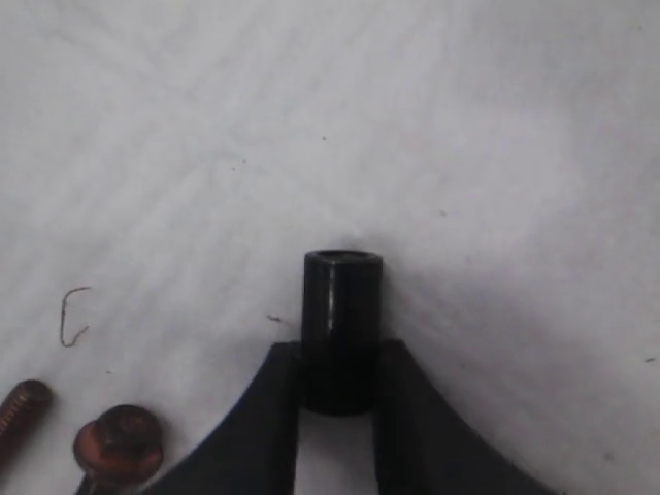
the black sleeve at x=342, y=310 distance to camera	10.4 cm
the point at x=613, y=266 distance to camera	11.0 cm
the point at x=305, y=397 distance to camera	10.7 cm
